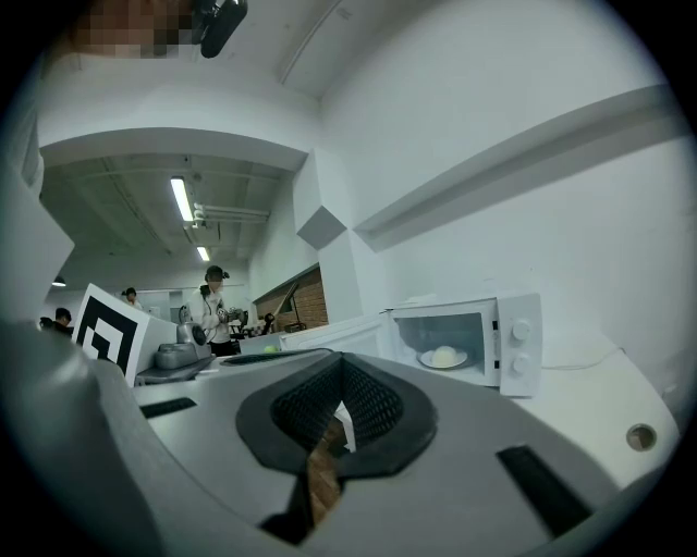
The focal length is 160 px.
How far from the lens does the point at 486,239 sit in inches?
22.06

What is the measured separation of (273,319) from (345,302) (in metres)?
2.569

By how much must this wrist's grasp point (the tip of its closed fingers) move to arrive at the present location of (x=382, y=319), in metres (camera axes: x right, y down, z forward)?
(0.121, 0.093, 0.426)

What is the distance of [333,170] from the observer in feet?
3.309

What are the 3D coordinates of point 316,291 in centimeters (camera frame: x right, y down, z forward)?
(-34.5, 16.7, 173.9)

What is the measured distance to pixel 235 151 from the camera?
0.856 metres

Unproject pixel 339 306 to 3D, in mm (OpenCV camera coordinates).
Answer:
(-61, 203, 1070)

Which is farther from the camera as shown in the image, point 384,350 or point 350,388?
point 384,350

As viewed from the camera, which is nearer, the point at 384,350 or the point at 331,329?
the point at 331,329

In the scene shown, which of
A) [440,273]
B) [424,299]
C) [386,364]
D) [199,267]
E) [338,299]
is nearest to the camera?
[386,364]

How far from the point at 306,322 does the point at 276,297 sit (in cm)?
140.0

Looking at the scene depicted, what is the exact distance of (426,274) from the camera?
792 mm

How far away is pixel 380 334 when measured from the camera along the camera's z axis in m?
0.524

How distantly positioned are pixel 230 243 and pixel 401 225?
4.977m

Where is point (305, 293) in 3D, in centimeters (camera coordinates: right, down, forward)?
(-52.4, 21.6, 196.1)

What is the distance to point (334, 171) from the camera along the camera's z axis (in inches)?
39.84

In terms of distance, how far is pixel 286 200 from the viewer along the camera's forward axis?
6.716 feet

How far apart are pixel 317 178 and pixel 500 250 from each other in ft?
3.391

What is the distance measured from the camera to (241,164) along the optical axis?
1.887 meters

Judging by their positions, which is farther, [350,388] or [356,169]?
[356,169]

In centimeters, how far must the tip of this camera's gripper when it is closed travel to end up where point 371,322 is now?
42.0

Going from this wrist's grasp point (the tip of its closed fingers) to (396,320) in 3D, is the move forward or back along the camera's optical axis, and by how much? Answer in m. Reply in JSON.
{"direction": "forward", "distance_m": 0.454}

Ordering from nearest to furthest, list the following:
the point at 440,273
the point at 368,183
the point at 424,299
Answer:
the point at 424,299 < the point at 440,273 < the point at 368,183

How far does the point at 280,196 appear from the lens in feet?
7.533

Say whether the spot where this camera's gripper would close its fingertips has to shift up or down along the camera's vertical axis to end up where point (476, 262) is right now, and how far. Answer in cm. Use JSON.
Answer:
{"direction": "up", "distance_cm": 10.8}

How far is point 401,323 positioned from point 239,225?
14.040 ft

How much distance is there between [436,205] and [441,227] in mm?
121
